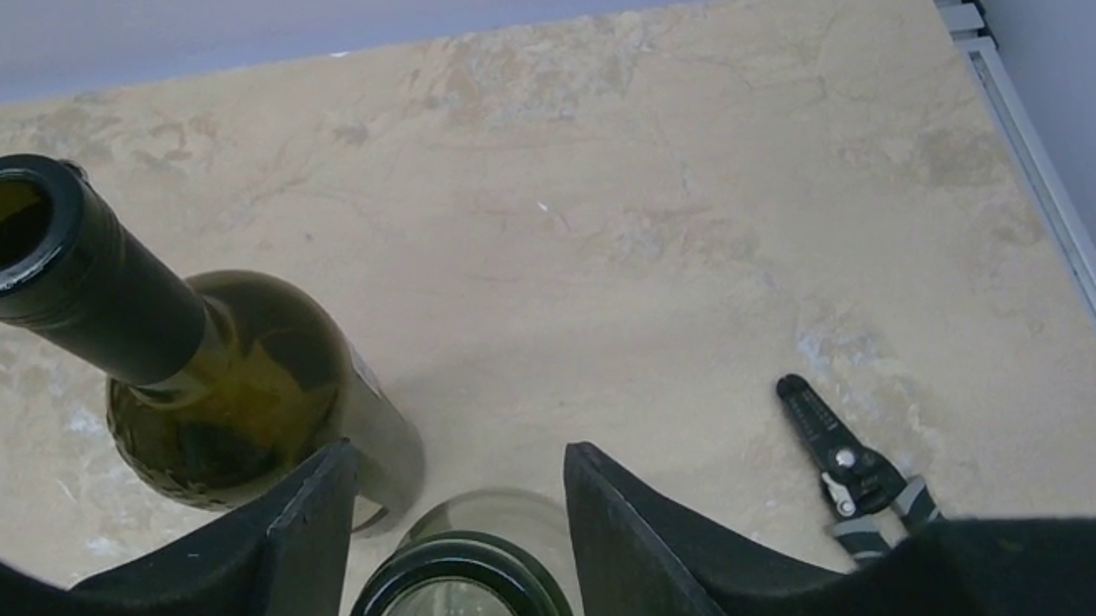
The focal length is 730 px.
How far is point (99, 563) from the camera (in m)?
0.384
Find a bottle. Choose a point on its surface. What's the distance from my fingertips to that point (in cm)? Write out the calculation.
Where the fingertips would meet: at (458, 454), depth ≈ 14.6 cm
Bottle: at (242, 384), depth ≈ 19.4 cm
Forward = object depth - fingertip depth = 19.4 - 14.6 = 4.8 cm
Right of the fingertips ≈ -5.9 cm
Down from the fingertips ≈ -0.7 cm
Distance = √(forward² + right² + down²) = √(4.8² + (-5.9)² + (-0.7)²) = 7.6 cm
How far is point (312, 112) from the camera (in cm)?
48.8
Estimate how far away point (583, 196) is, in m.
0.448
